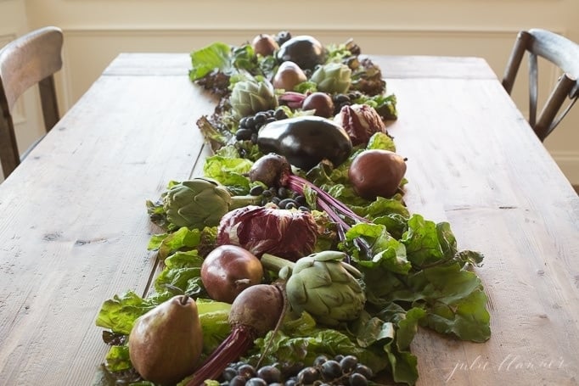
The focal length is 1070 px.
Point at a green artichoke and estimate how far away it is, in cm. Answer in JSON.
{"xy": [200, 203], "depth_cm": 159.3}
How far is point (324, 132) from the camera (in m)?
1.791
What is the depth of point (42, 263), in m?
1.566
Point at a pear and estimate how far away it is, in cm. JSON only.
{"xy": [376, 173], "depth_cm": 170.0}
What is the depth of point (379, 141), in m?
1.868
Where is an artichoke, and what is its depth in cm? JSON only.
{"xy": [322, 286], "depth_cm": 137.2}
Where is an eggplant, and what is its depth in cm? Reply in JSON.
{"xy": [306, 141], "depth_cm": 178.4}
